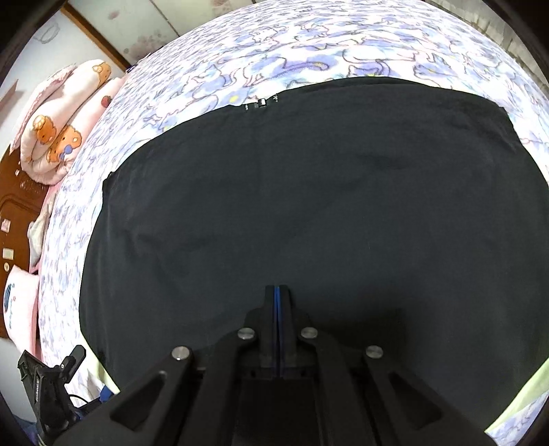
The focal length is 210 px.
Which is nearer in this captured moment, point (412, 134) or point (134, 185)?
point (412, 134)

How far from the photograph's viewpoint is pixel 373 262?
105mm

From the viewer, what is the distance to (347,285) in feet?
0.35

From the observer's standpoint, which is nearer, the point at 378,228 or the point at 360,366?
the point at 360,366

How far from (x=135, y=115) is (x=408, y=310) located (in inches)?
22.37

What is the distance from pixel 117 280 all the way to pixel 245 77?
297mm

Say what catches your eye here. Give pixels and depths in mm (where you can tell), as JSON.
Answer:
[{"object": "blanket", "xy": [326, 45]}, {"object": "wooden headboard", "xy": [14, 209]}, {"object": "black garment", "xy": [309, 213], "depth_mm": 123}]

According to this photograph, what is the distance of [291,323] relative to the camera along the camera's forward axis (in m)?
0.09

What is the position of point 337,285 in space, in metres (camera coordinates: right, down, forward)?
(0.034, 0.027, 0.109)

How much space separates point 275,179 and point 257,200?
0.02 m

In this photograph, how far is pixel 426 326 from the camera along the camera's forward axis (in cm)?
8.5

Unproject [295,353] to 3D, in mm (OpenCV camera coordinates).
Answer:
(8, 44, 70)

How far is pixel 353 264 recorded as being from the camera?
10.9cm

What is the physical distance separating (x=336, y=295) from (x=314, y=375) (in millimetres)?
52

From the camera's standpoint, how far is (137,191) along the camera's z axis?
0.19 meters

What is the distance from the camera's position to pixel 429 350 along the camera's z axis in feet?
0.27

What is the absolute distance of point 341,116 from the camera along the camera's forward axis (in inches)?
5.09

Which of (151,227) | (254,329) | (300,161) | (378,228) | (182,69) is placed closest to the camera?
(254,329)
